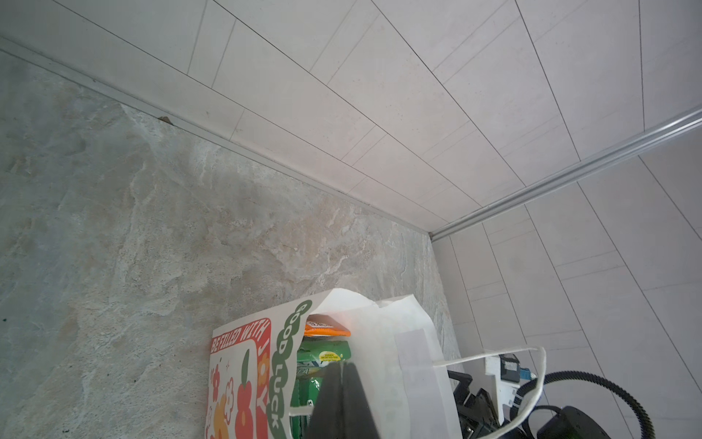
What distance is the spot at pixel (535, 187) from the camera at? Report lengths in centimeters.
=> approx. 76.4 centimeters
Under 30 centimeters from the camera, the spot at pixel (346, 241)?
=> nope
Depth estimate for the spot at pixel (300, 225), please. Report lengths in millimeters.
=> approx. 534 millimeters
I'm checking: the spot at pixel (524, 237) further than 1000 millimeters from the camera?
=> nope
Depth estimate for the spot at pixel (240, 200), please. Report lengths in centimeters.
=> approx. 46.0 centimeters
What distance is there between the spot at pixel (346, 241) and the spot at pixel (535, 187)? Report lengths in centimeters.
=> approx. 63.8 centimeters
